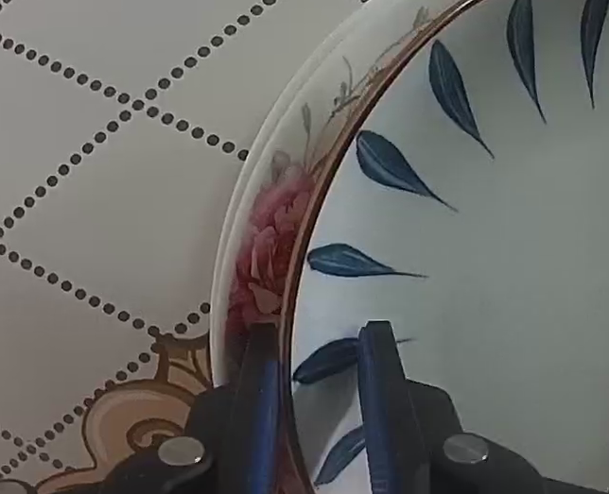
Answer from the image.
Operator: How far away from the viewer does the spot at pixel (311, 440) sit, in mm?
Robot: 120 mm or so.
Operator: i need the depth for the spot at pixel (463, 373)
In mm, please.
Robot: Roughly 146 mm.
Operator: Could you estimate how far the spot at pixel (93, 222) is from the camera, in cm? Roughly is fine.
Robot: 16 cm, roughly.
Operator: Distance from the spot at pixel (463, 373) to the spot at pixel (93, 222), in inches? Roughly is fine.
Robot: About 4 in apart.
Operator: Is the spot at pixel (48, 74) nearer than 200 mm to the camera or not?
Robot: Yep.
